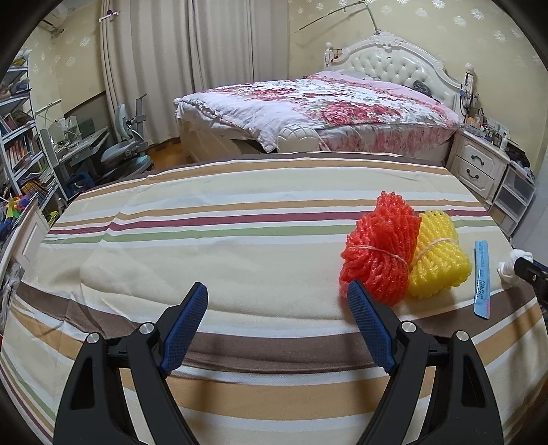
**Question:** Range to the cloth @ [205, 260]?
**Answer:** approx. 17.5 centimeters

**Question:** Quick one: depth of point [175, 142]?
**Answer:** approx. 232.8 centimeters

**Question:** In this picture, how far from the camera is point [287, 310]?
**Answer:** approx. 14.0 centimeters

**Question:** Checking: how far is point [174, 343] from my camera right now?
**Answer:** approx. 6.9 centimeters

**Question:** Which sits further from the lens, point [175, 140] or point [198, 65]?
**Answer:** point [175, 140]

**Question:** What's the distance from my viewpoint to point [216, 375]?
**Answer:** approx. 10.6 centimeters

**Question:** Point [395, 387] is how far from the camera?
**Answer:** approx. 4.2 centimeters

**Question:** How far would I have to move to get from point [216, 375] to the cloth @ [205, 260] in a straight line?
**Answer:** approx. 9.8 centimeters

